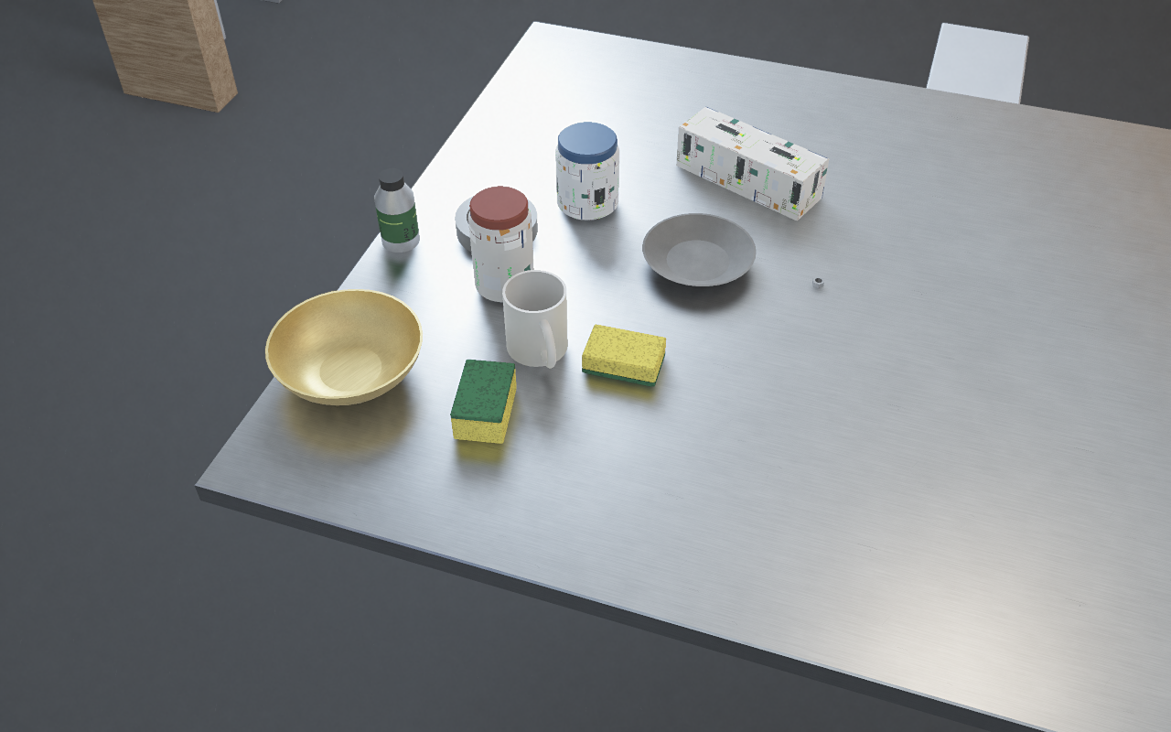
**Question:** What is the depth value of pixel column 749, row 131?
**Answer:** ~1.53 m

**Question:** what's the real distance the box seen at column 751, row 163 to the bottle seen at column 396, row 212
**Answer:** ~0.46 m

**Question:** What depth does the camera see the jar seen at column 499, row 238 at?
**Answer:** ~1.31 m

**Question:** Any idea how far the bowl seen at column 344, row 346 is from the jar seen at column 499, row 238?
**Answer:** ~0.22 m

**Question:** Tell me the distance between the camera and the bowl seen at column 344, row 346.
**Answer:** ~1.33 m

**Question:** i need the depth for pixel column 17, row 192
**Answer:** ~3.01 m

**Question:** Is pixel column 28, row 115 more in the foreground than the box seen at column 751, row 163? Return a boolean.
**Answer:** false

